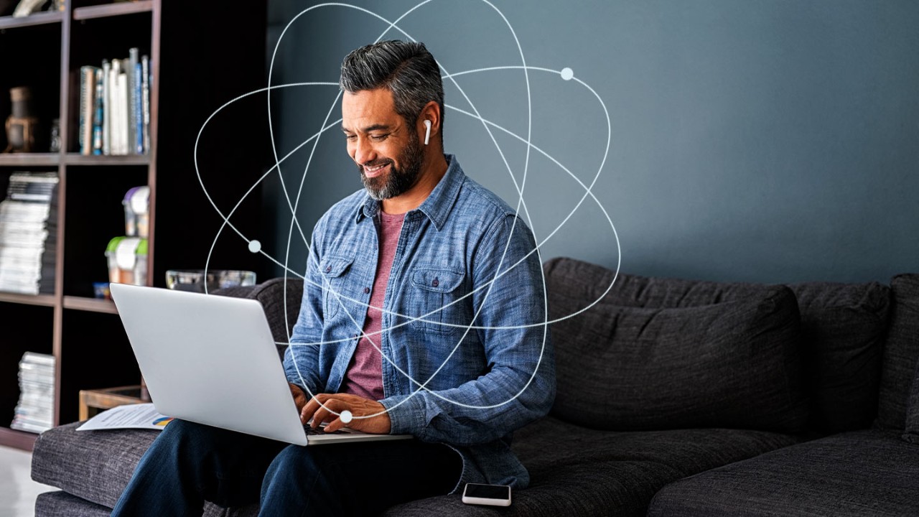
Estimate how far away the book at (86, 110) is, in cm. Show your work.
Endpoints: (87, 66), (86, 155)
Physical span ≈ 33.4 cm
Span in pixels = √((87 − 86)² + (155 − 66)²) = 89 px
Focal length ≈ 910 px
Distance = focal length × physical span ÷ span in pixels = 910 × 33.4 ÷ 89 = 341.5 cm
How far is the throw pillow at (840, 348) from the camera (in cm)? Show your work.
Endpoints: (838, 282), (865, 428)
Physical span ≈ 37.2 cm
Span in pixels = √((865 − 838)² + (428 − 282)²) = 148 px
Distance = focal length × physical span ÷ span in pixels = 910 × 37.2 ÷ 148 = 228.7 cm
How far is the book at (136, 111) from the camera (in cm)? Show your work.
Endpoints: (135, 56), (135, 153)
Physical span ≈ 34.9 cm
Span in pixels = 153 − 56 = 97 px
Distance = focal length × physical span ÷ span in pixels = 910 × 34.9 ÷ 97 = 327.4 cm
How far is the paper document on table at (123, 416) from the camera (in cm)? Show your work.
Endpoints: (80, 424), (169, 422)
Physical span ≈ 22.0 cm
Span in pixels = √((169 − 80)² + (424 − 422)²) = 89 px
Distance = focal length × physical span ÷ span in pixels = 910 × 22.0 ÷ 89 = 224.9 cm
